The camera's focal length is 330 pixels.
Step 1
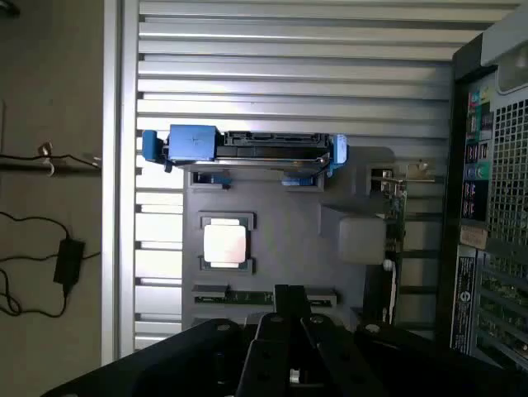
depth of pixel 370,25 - 33.4 cm.
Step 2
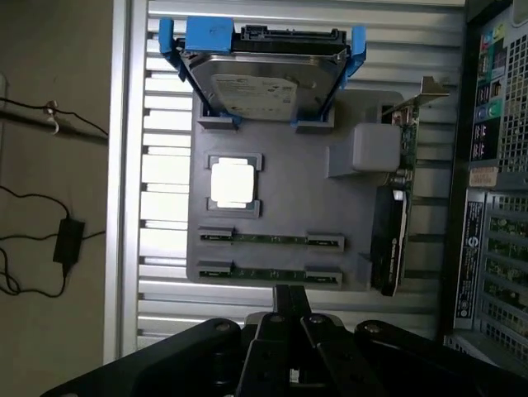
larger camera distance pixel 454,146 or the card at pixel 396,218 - Pixel 454,146.
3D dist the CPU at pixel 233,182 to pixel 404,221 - 16.1 cm.
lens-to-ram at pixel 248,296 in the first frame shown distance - 33.2 cm.
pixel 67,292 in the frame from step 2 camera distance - 119.6 cm.
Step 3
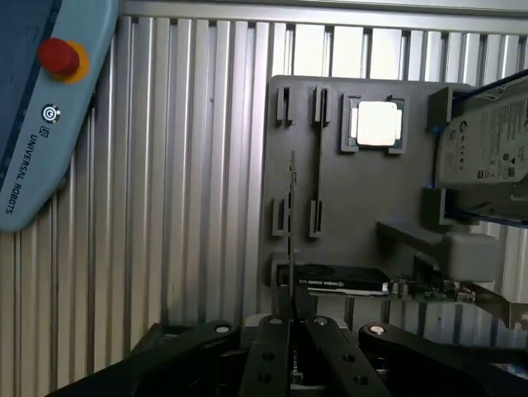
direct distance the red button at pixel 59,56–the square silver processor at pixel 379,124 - 29.3 cm.
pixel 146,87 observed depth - 33.4 cm.
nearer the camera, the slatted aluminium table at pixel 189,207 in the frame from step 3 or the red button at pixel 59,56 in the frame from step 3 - The red button.
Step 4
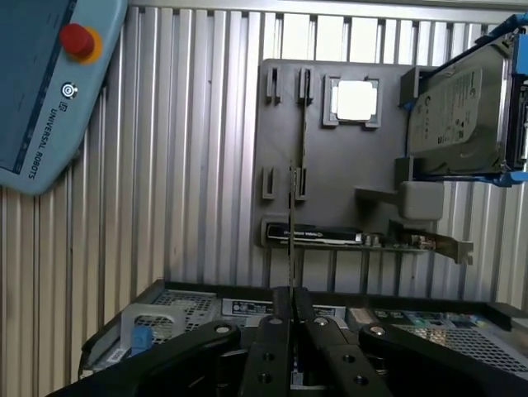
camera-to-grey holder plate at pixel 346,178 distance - 37.5 cm.
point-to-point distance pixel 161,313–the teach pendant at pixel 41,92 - 26.9 cm.
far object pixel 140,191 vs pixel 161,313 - Pixel 140,191.
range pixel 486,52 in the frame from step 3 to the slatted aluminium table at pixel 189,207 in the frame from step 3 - 34.7 cm.
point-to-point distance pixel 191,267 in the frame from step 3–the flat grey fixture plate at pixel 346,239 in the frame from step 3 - 16.5 cm.
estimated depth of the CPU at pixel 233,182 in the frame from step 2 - 32.3 cm.
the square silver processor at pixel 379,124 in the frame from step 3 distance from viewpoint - 31.4 cm.
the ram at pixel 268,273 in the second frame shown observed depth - 34.0 cm.
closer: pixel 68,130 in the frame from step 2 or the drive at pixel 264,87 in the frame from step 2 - The drive at pixel 264,87 in the frame from step 2.
